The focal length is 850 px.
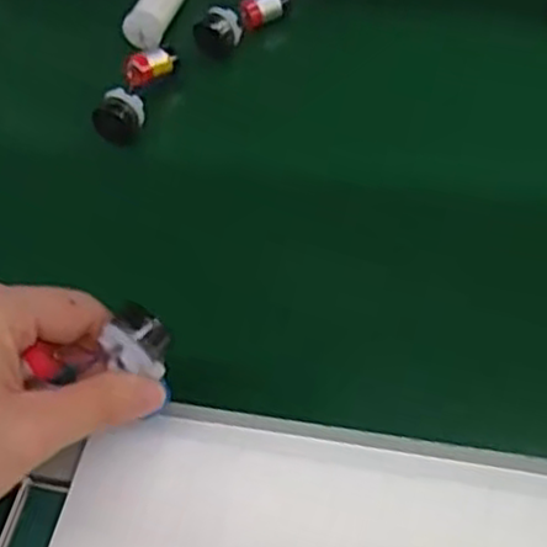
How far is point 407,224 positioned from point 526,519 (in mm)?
324

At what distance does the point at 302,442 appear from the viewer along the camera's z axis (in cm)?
31.0

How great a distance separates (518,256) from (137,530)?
1.191 ft

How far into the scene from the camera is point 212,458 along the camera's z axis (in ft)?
1.007

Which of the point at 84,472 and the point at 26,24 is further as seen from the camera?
the point at 26,24

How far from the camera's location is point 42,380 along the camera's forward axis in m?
0.287

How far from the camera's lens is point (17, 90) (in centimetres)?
86.9

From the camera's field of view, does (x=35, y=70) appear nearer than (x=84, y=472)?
No

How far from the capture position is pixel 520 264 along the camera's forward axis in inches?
22.52

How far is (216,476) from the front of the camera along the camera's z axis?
0.305 meters

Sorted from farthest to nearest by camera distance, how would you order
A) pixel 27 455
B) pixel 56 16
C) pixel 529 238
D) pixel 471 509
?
1. pixel 56 16
2. pixel 529 238
3. pixel 471 509
4. pixel 27 455

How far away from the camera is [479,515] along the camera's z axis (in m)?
0.289

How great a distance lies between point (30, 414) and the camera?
0.869 ft

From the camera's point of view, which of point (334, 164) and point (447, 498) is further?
point (334, 164)

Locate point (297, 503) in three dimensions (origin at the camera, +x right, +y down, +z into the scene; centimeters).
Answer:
(0.9, 8.3, 30.0)

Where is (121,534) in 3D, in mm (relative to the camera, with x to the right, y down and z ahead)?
(-54, 92, 295)

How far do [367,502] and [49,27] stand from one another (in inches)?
26.13

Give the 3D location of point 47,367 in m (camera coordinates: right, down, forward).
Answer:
(-0.077, 0.032, 0.288)

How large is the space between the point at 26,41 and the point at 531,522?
70.8cm

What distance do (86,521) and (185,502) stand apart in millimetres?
35

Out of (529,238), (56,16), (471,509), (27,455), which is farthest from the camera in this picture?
(56,16)

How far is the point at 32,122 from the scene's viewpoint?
0.888 metres

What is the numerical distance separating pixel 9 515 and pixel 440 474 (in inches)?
6.19
